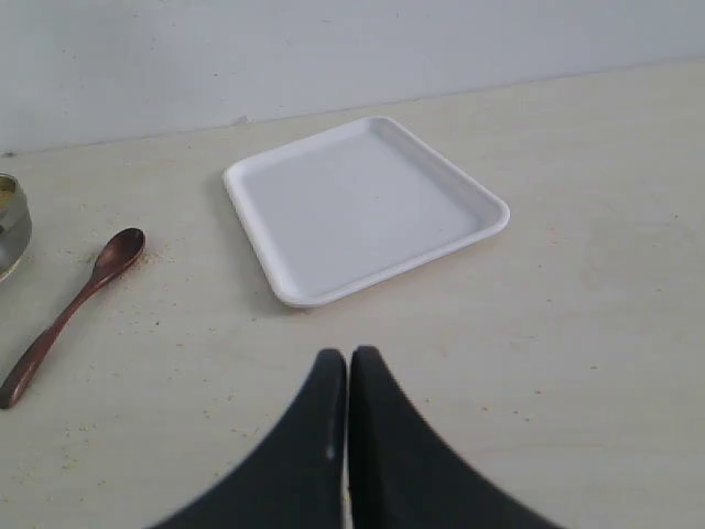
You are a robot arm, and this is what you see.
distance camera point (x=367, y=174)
0.531 m
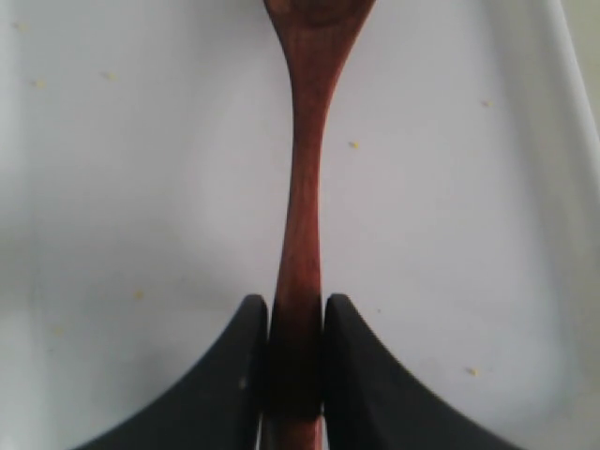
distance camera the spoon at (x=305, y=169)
0.123 m
